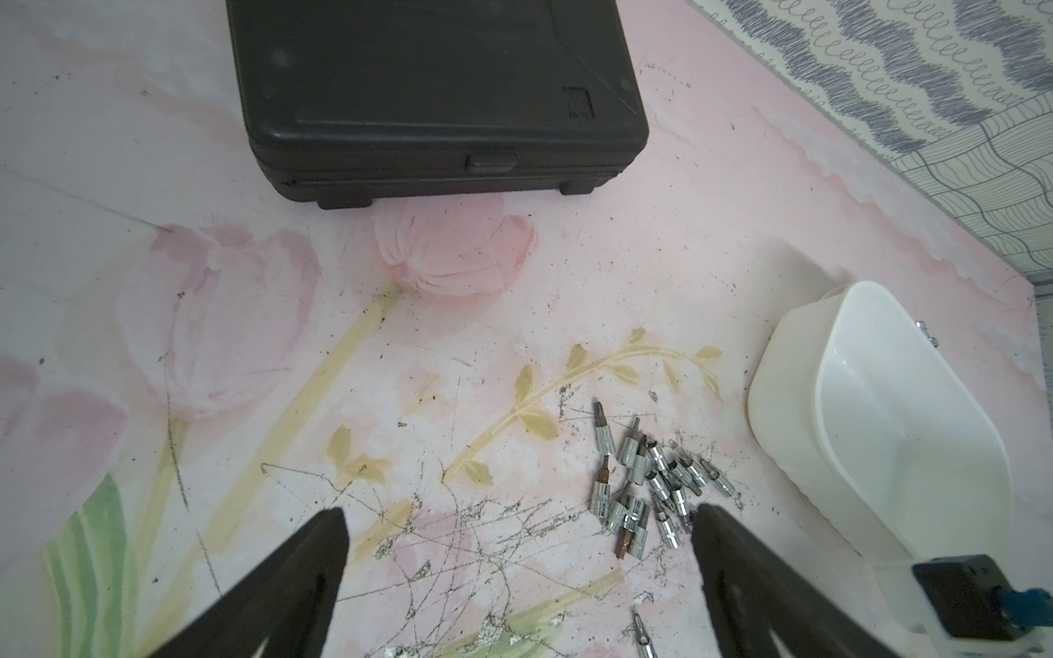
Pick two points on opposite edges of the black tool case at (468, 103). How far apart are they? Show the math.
Actual span ≈ 22.0 cm
Endpoints: (242, 103), (641, 103)
Apparent span = 641 - 242 = 399 px
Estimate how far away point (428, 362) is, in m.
0.23
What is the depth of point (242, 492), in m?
0.18
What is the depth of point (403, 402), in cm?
21.9
